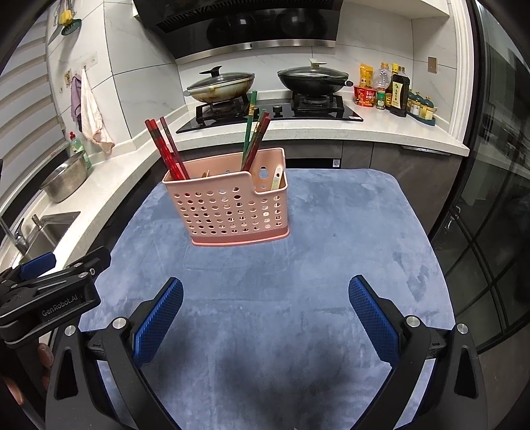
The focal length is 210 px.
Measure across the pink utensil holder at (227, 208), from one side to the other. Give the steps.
Physical size ≈ 15.9 cm
Edge pixels: (221, 155), (233, 245)
Size in pixels = sqrt((233 - 221)^2 + (245 - 155)^2) = 91 px
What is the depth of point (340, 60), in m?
0.833
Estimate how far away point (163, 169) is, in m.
0.731
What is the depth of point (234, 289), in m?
0.306
